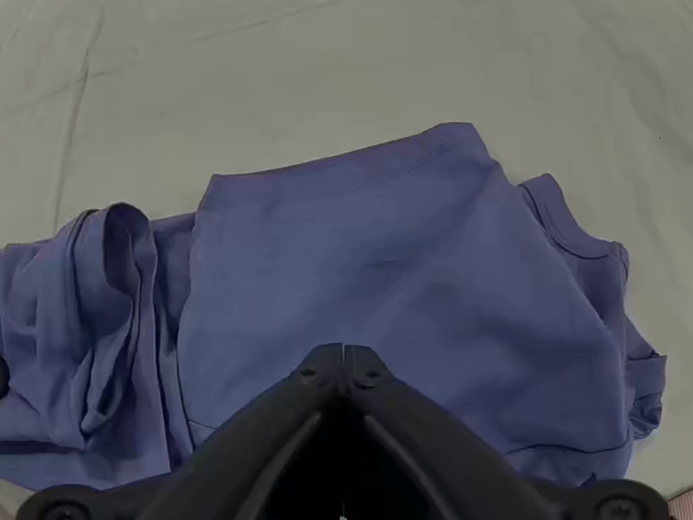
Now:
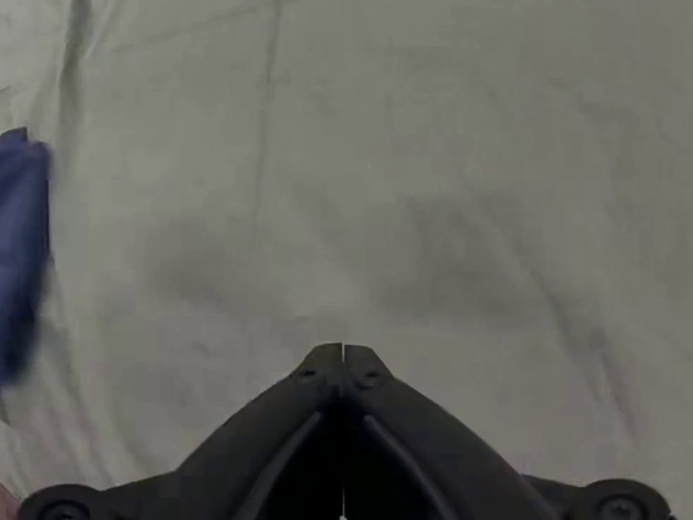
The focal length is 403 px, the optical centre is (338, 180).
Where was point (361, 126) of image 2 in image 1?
[116, 164]
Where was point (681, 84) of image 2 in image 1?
[354, 96]
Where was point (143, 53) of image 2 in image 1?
[3, 123]
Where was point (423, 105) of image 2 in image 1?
[153, 145]
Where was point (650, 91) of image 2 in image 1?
[321, 107]
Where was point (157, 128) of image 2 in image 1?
[7, 178]
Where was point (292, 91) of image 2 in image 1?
[83, 145]
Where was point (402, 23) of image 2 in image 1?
[154, 87]
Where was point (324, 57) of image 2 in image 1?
[104, 119]
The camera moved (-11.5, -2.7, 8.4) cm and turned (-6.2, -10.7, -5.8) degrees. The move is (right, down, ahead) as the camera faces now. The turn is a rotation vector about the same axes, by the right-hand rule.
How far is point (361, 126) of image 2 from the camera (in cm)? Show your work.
Match in image 1: (116, 164)
Lens distortion: too large to triangulate
Depth ≈ 19.8 cm
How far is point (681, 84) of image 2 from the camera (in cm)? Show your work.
Match in image 1: (354, 96)
Lens distortion: too large to triangulate
Depth ≈ 15.8 cm
